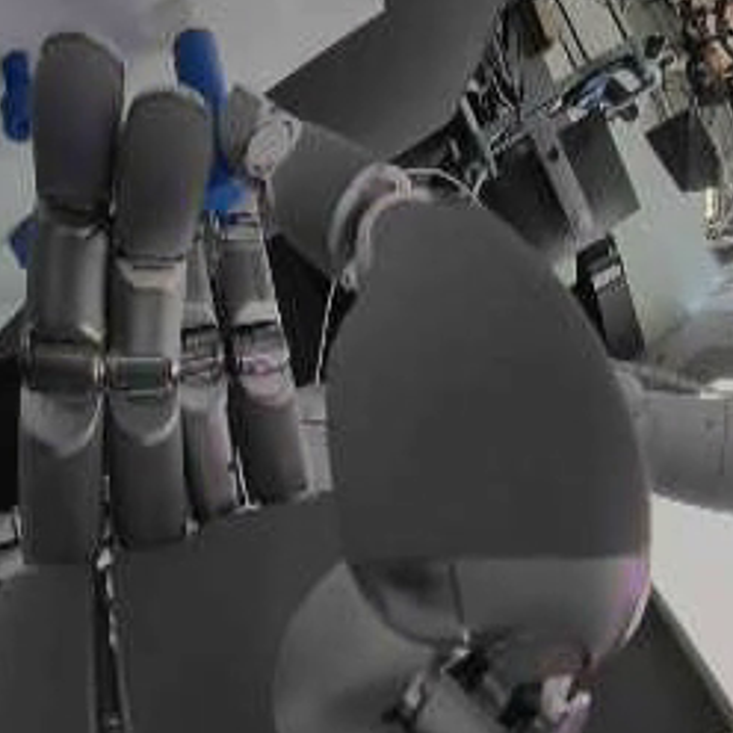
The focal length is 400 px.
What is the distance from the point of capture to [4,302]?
20.8 centimetres

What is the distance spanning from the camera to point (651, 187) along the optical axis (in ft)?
8.911

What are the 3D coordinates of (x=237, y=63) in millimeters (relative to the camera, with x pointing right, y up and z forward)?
(-59, 112, 154)

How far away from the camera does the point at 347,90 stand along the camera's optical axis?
0.865 feet

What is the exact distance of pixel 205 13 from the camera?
4.39 inches

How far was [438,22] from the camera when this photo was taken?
9.25 inches

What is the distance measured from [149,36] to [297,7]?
2.78 inches

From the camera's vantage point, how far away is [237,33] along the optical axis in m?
0.135

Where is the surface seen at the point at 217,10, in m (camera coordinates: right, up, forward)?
(-0.054, 0.105, 0.114)

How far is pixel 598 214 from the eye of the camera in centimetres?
113.7

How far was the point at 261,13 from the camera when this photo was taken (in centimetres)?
13.1

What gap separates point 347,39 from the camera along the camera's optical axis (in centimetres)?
19.6

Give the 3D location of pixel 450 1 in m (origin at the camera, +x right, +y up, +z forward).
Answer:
(0.063, 0.190, 0.214)

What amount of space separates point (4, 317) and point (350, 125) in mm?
334

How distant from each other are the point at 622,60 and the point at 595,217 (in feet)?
1.364
